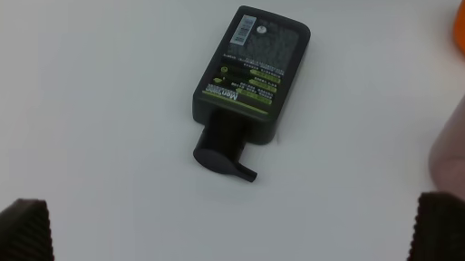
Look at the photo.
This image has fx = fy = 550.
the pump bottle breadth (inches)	2.5
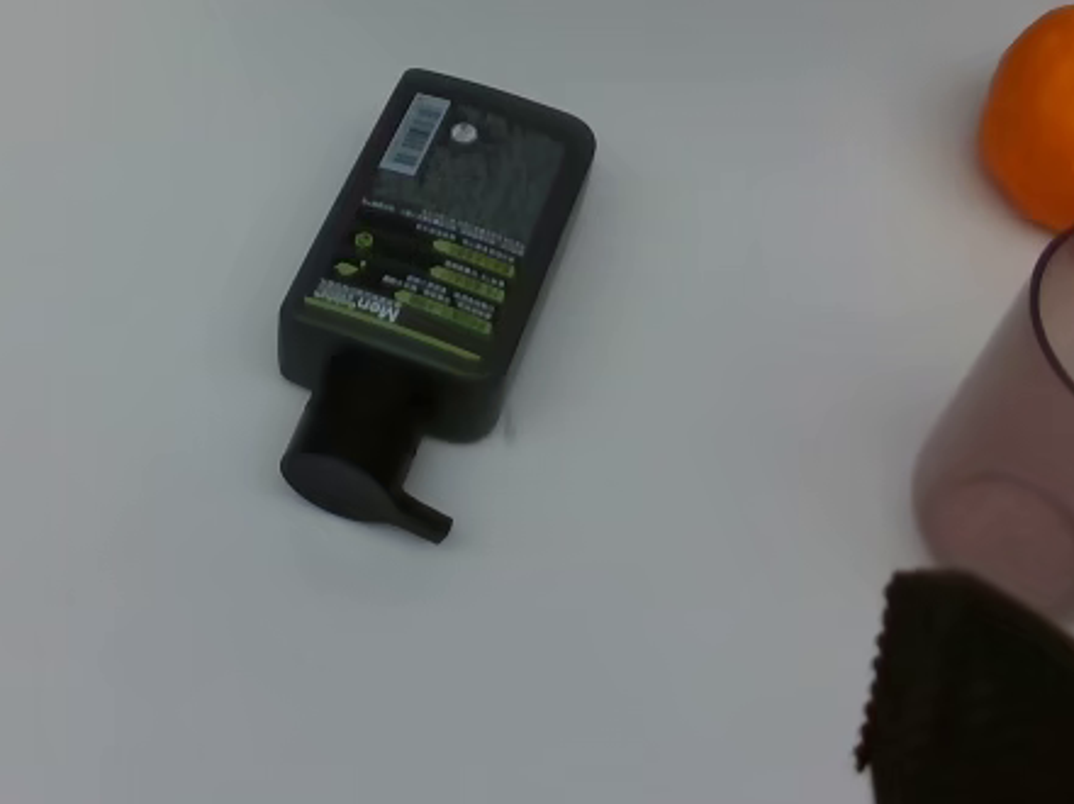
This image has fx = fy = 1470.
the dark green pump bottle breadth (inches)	2.5
